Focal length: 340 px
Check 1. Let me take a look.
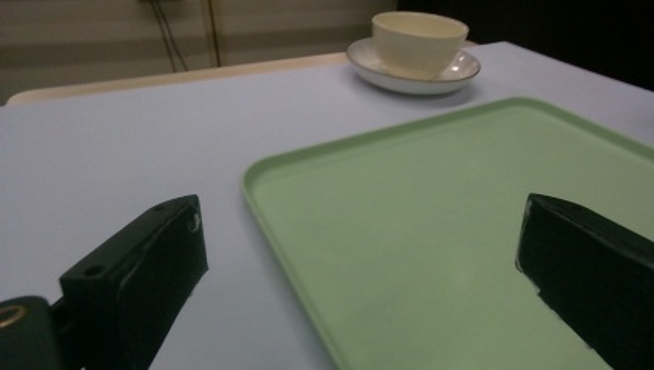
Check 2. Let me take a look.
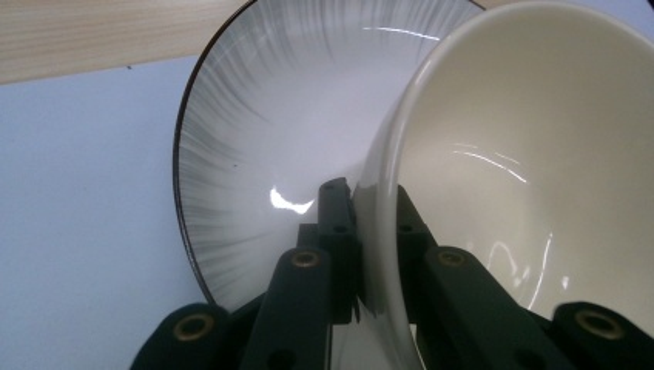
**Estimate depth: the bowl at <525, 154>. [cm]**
11.4

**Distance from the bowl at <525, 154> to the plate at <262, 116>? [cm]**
9.4

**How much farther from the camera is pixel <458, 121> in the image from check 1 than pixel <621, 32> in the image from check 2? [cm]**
28.7

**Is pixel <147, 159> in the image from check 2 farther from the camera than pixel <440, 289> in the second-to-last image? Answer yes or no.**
No.

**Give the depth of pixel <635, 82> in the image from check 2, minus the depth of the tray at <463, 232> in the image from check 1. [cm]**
-15.1

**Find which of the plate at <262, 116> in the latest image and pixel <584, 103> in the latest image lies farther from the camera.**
plate at <262, 116> in the latest image

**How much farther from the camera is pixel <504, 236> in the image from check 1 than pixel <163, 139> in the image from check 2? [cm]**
11.4

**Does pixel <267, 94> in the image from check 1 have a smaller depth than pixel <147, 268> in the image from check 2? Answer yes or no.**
No.

